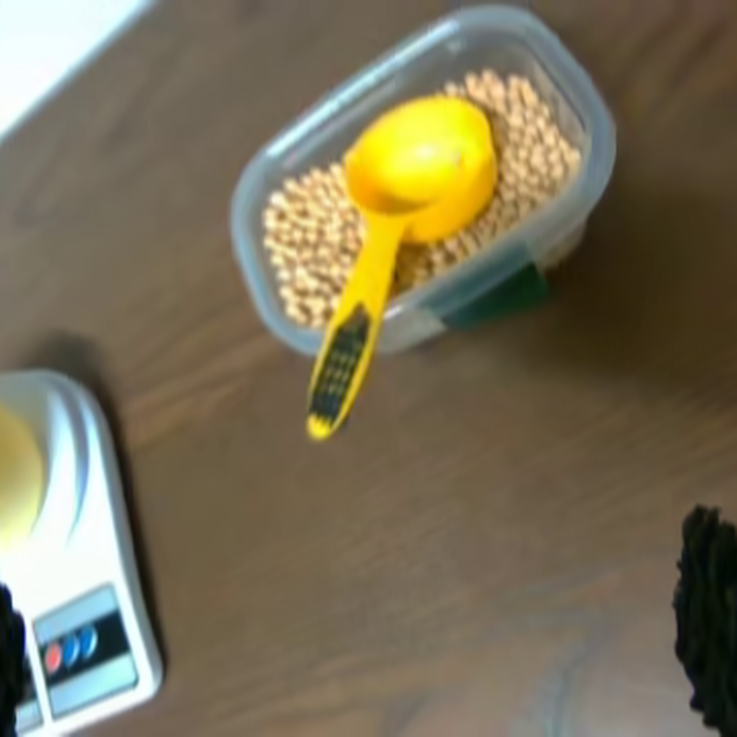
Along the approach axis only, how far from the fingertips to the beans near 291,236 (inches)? 9.4 inches
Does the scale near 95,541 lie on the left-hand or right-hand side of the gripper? left
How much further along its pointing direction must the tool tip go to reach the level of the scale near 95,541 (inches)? 8.8 inches
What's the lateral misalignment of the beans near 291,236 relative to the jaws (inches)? left by 0.7 inches
